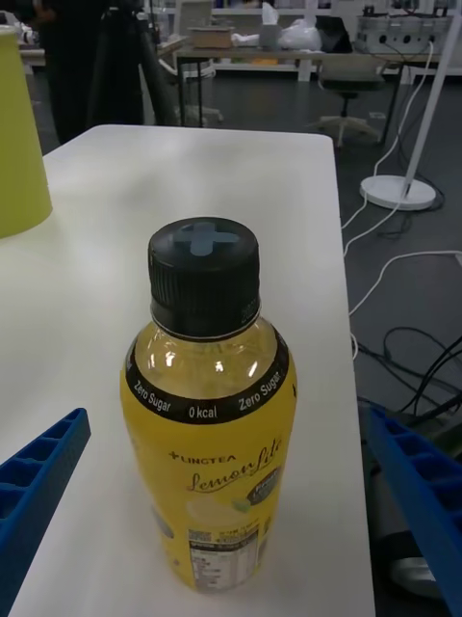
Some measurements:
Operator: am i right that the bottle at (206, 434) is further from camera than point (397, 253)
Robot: Nope
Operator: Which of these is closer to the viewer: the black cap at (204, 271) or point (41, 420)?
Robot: The black cap at (204, 271)
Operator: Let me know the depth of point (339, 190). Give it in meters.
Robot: 2.503 meters
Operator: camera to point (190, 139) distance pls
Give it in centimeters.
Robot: 88.1 centimeters
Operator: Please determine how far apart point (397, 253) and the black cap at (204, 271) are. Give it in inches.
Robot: 78.5 inches
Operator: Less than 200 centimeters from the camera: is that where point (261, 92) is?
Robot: Nope
